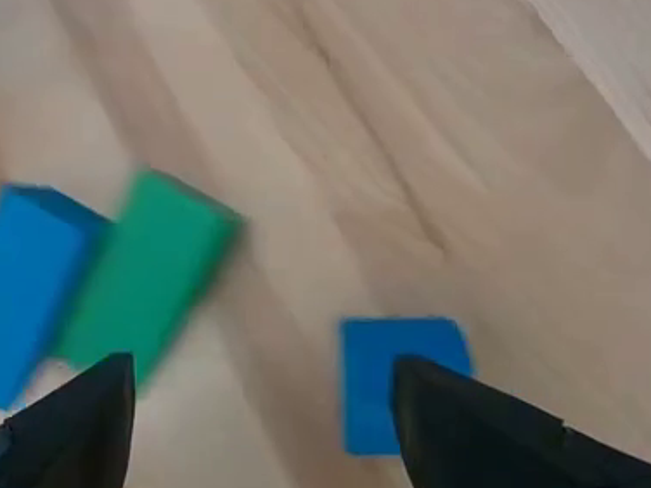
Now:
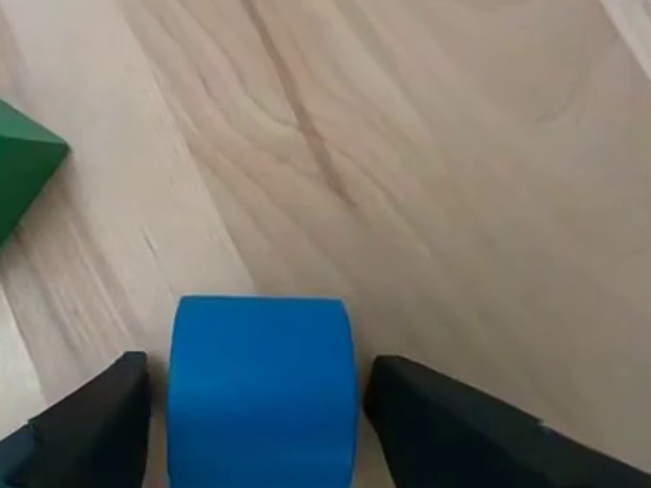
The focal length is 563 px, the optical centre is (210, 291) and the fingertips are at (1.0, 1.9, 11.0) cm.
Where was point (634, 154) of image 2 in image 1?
[642, 213]
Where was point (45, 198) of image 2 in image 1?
[231, 254]
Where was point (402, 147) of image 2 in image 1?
[478, 213]
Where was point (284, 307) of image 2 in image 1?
[414, 323]
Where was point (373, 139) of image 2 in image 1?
[457, 207]
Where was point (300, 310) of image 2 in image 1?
[425, 325]
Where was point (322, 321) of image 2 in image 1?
[443, 331]
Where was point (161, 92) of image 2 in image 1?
[308, 180]
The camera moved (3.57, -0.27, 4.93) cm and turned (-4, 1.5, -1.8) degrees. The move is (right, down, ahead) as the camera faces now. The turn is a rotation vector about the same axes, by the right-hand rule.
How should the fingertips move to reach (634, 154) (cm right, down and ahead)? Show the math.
Same point in image 1: (642, 213)
Lens distortion: small
Corrected for the turn = (642, 213) rotated by (4, -1.5, 1.8) degrees = (627, 188)
Parallax in y = 188 - 154 = 34 px
Pixels from centre = 188 - 291 = -103 px
Depth = (focal length · move down - pixels from centre · move ahead) / parallax = (563 · (-0.27) - (-103) · 4.93) / 34 = (-152.01 - (-507.79)) / 34 = 355.78 / 34 = 10.5 cm
Right of the camera = (x - centre x) · depth / focal length = (634 - 210) · 10.5 / 563 = 7.9 cm
Down from the camera = (y - centre y) · depth / focal length = (154 - 291) · 10.5 / 563 = -2.6 cm
From the fingertips = (right, down, depth) - fingertips = (7.9, -2.6, 10.5) - (1.0, 1.9, 11.0) = (6.9, -4.5, -0.5) cm
Would closing now pinch that exact spot? no
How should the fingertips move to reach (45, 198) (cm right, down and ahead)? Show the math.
Same point in image 1: (231, 254)
Lens distortion: small
Corrected for the turn = (231, 254) rotated by (4, -1.5, 1.8) degrees = (218, 215)
Parallax in x = 218 - 45 = 173 px
Pixels from centre = 218 - 210 = 8 px
Depth = (focal length · move right - pixels from centre · move ahead) / parallax = (563 · 3.57 - 8 · 4.93) / 173 = (2009.91 - 39.44) / 173 = 1970.47 / 173 = 11.4 cm
Right of the camera = (x - centre x) · depth / focal length = (45 - 210) · 11.4 / 563 = -3.3 cm
Down from the camera = (y - centre y) · depth / focal length = (198 - 291) · 11.4 / 563 = -1.9 cm
From the fingertips = (right, down, depth) - fingertips = (-3.3, -1.9, 11.4) - (1.0, 1.9, 11.0) = (-4.3, -3.8, 0.4) cm
Would closing now pinch that exact spot? no
